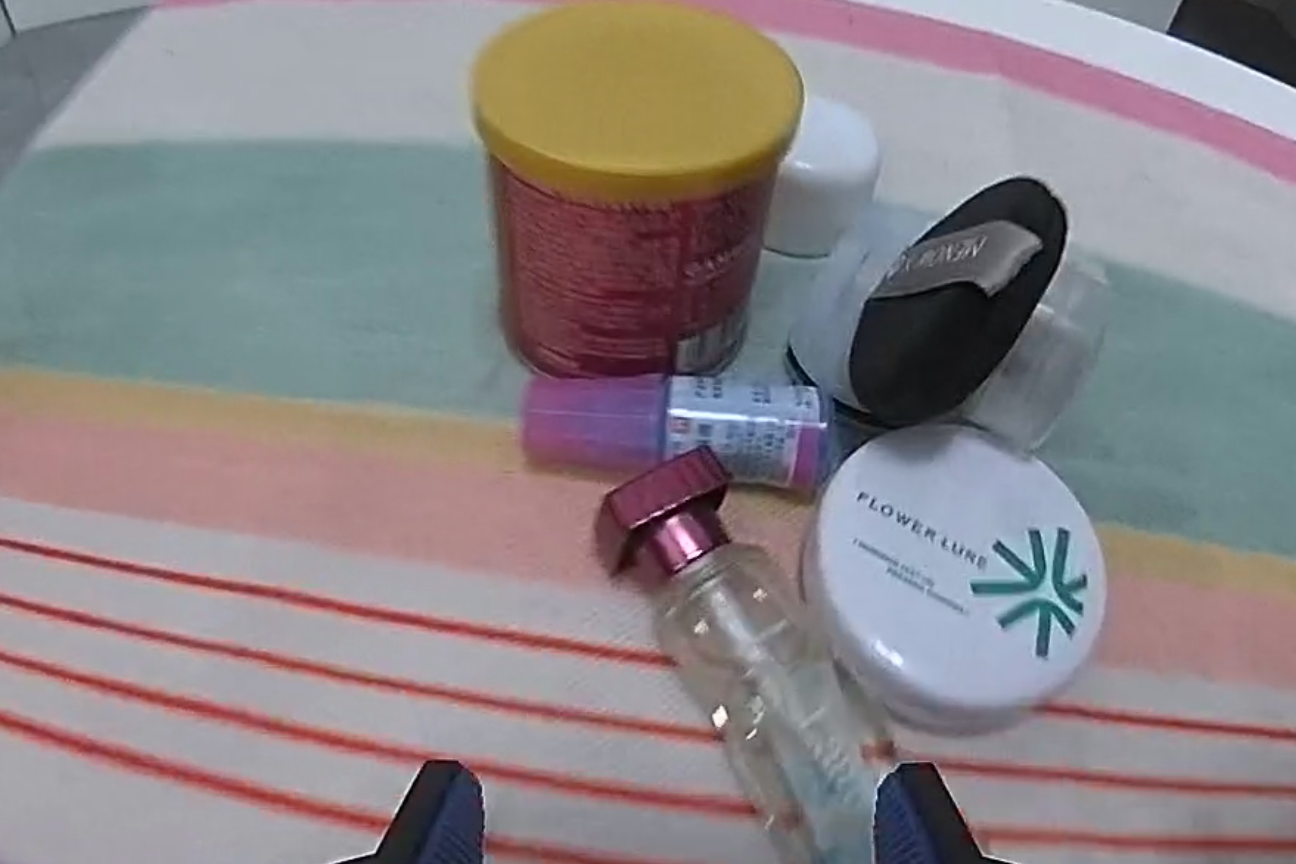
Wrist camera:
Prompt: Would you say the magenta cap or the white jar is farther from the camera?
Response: The white jar.

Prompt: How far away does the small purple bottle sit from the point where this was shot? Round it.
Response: 16 centimetres.

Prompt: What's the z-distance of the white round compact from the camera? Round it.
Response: 15 centimetres.

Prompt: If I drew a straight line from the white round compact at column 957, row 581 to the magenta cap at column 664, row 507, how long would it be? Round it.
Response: 5 centimetres.

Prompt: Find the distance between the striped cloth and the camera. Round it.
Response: 15 centimetres.

